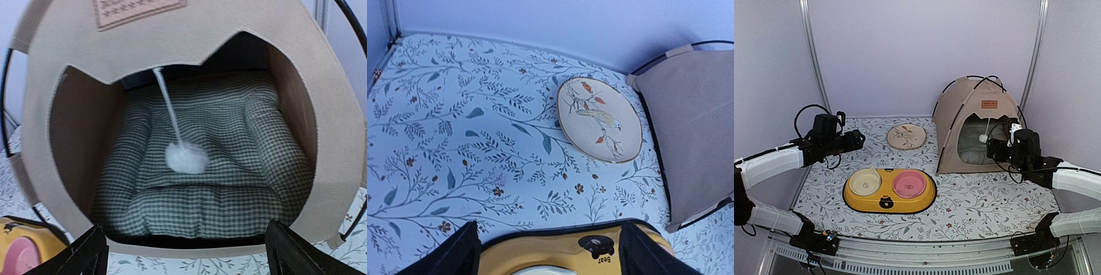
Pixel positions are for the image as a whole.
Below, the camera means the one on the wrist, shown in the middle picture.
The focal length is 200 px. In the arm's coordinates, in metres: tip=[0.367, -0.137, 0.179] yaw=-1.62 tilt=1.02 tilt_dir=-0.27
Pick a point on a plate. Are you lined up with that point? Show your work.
Plate: pixel (599, 119)
Going straight down, the gripper lands at: (506, 236)
Offset right in the image ≈ 0.161 m
Offset up in the image ≈ 0.214 m
Image right, in the arm's axes = (cos(yaw), sin(yaw)) = (cos(-1.62), sin(-1.62)) = (-0.049, -0.999)
Image up, in the arm's axes = (-sin(yaw), cos(yaw)) = (0.999, -0.049)
Move = offset right × image right + offset up × image up = 0.161 × (-0.049, -0.999) + 0.214 × (0.999, -0.049) = (0.206, -0.171) m
New position = tip + move = (0.367, -0.137) + (0.206, -0.171) = (0.573, -0.308) m
Distance to move = √(0.206² + (-0.171)²) = 0.268 m
Lined up (within 0.02 m)? 0.268 ≥ 0.02, so no
